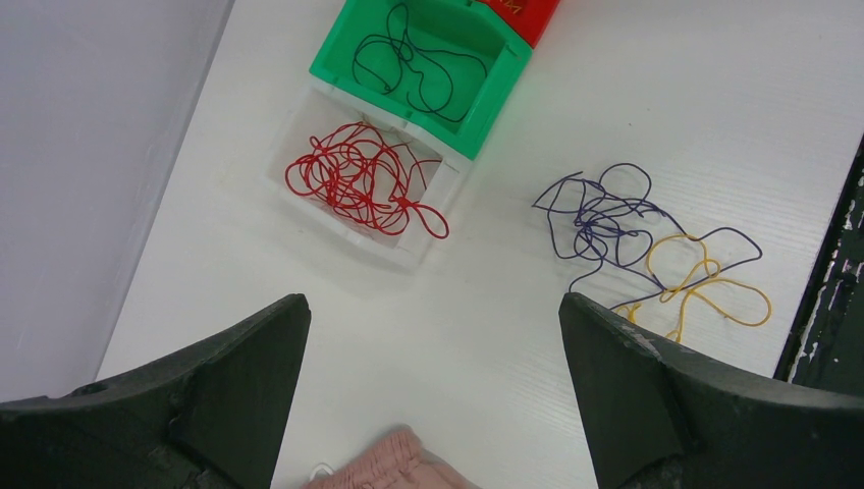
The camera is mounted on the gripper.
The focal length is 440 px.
How far apart sideways are the gripper tips and the green plastic bin at [460, 36], and in what direction? Roughly is fine. The arm's lateral step to align the jaws with the green plastic bin at [460, 36] is 1 inch to the right.
From the tips of the fingers, how far forward along the approach axis is the green plastic bin at [460, 36]? Roughly is fine. The approach-axis offset between the TCP and the green plastic bin at [460, 36] is 14 inches.
How far left or right of the fingertips is the red bin at [532, 24]? Roughly is fine. The TCP must translate sideways to align with the red bin at [532, 24], by 4 inches to the right.
Which direction, left or right, aligns the end effector with the pink cloth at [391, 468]? Relative to the end effector, the pink cloth falls on the left.
